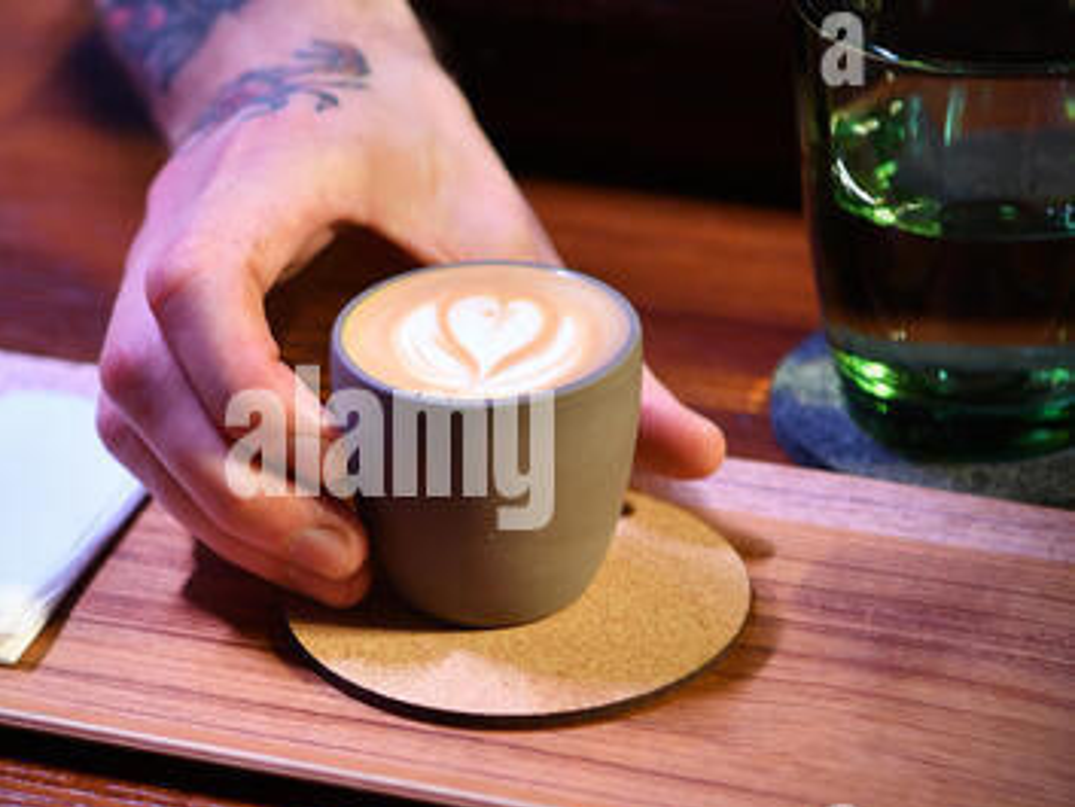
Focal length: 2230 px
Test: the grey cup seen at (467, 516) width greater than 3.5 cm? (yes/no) Yes
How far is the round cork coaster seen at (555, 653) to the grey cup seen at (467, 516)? 4.1 cm
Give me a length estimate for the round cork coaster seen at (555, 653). 9.8 cm
